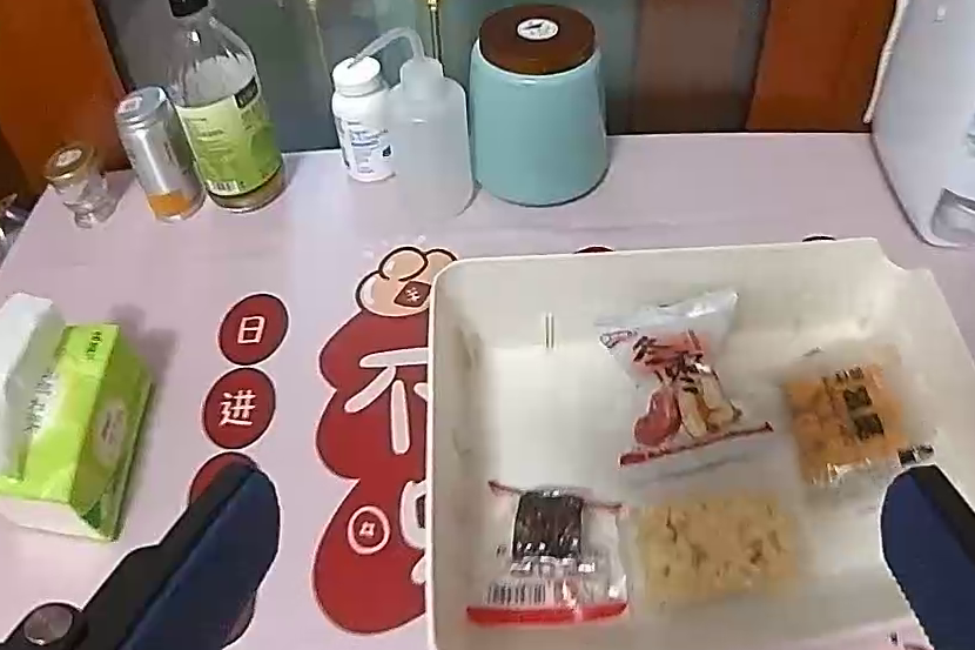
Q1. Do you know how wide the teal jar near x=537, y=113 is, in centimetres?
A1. 10.1 cm

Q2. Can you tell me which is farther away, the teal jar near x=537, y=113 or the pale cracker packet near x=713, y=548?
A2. the teal jar

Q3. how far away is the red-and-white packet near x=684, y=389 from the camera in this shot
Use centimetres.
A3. 41.5 cm

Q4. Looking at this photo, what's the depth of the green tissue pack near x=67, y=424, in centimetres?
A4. 35.5 cm

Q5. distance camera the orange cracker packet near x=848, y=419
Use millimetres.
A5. 408 mm

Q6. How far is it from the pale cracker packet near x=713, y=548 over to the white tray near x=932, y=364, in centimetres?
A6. 18.6 cm

